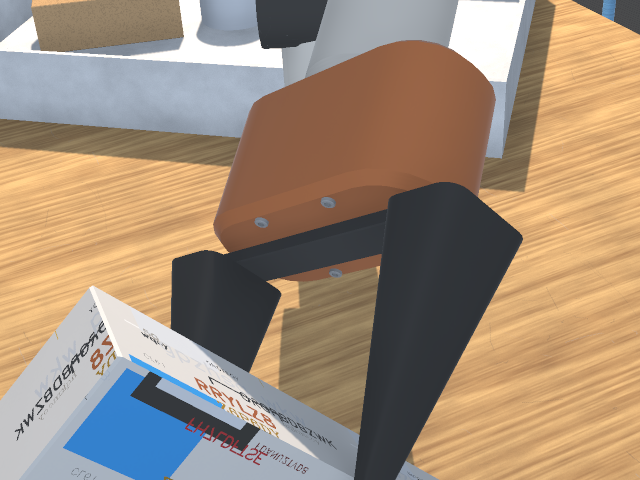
Q1. Camera distance of point x=271, y=282?
A1. I'd say 77.6 centimeters.

Q2. Guess how far point x=202, y=24 is from the lens.
A2. Its depth is about 119.2 centimeters.

Q3. Compute the depth of point x=472, y=301 in camera coordinates.
A3. The depth is 30.8 centimeters.

Q4. What is the distance between point x=455, y=198 and point x=271, y=282, measured point to point?
A4. I'd say 48.2 centimeters.

Q5. Which is nearer in depth, point x=47, y=322 or point x=371, y=228?
A5. Point x=371, y=228 is the nearer one.

Q6. Quick one: depth of point x=455, y=198?
A6. It's 30.2 centimeters away.

Q7. So is point x=461, y=125 further from the camera than 20 centimeters, would you say?
A7. Yes.

